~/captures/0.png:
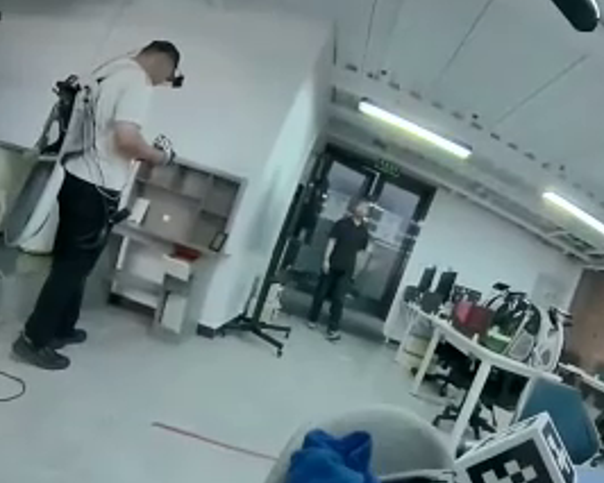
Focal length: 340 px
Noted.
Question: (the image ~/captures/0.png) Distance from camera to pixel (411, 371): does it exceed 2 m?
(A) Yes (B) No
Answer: (A) Yes

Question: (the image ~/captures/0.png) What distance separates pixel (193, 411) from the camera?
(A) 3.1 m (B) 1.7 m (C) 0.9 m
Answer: (B) 1.7 m

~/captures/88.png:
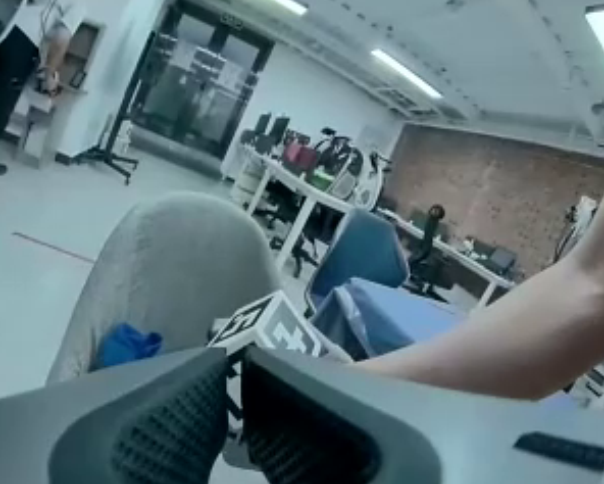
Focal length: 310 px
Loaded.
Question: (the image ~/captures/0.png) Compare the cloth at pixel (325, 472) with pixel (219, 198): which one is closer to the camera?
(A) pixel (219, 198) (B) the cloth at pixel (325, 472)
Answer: (B) the cloth at pixel (325, 472)

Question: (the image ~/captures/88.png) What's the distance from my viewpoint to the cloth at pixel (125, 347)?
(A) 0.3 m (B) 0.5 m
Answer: (A) 0.3 m

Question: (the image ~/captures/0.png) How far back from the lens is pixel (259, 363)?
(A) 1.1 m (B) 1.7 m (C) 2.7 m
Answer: (C) 2.7 m

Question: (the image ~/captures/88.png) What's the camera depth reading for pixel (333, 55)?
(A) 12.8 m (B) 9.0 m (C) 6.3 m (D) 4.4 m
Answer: (D) 4.4 m

